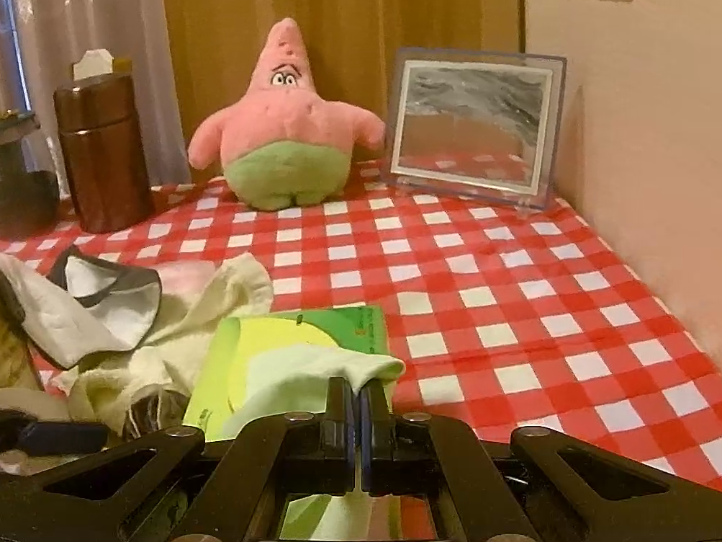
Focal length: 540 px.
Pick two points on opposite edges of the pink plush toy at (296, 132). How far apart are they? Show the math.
Real span ≈ 16.0 cm
Endpoints: (244, 94), (348, 171)
Span in the image = √((348 - 244)² + (171 - 94)²) = 129 px
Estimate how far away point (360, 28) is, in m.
0.69
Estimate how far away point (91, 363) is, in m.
0.32
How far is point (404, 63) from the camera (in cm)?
63.4
